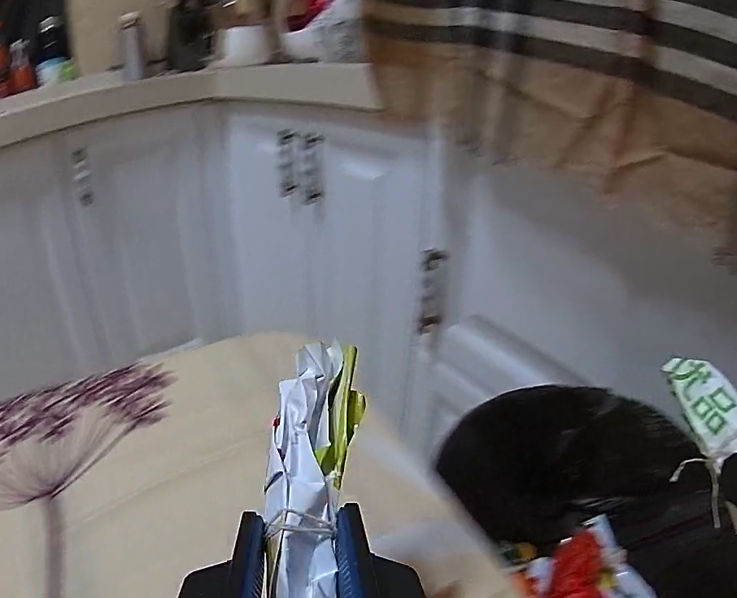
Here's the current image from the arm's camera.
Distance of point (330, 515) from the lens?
10.5 cm
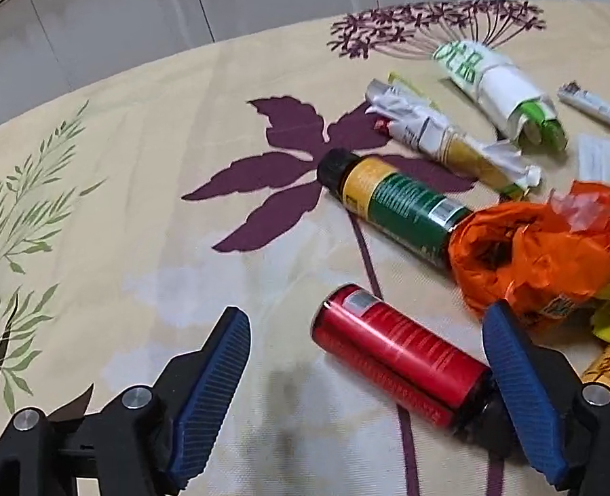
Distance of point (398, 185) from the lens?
14.7 cm
